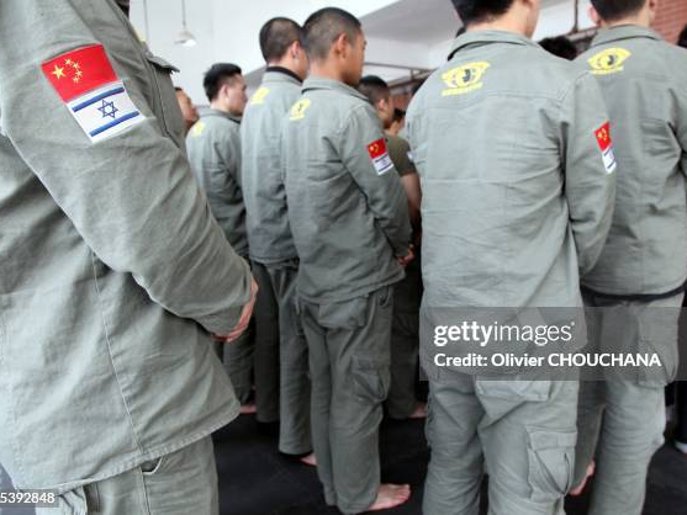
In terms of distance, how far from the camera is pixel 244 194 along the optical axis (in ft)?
7.29

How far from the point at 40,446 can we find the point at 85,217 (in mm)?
344

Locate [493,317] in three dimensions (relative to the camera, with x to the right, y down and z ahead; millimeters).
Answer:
(370, 147, 1234)

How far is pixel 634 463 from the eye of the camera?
1.48m

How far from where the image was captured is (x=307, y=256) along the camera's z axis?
1786mm

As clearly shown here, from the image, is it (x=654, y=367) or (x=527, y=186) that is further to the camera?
(x=654, y=367)

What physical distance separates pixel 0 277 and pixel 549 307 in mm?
1101

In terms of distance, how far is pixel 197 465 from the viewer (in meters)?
0.83

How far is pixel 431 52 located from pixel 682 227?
687 centimetres

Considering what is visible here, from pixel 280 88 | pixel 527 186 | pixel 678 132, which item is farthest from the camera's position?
pixel 280 88

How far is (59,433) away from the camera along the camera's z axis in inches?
28.6

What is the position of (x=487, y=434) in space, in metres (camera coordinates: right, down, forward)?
(0.38, 0.47, 1.33)

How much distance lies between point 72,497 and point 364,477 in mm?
1276

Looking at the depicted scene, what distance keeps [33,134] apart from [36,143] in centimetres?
1

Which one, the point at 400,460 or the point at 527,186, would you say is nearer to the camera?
the point at 527,186

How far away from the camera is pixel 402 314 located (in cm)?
262

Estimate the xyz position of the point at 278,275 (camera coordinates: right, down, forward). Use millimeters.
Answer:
(-283, 78, 2188)

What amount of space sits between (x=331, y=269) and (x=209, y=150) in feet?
3.72

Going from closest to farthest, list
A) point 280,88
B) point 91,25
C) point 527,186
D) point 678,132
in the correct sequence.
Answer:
1. point 91,25
2. point 527,186
3. point 678,132
4. point 280,88

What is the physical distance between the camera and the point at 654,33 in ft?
4.66

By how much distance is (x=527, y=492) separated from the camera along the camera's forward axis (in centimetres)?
122

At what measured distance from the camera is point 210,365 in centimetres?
86

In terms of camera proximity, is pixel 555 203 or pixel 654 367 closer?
pixel 555 203
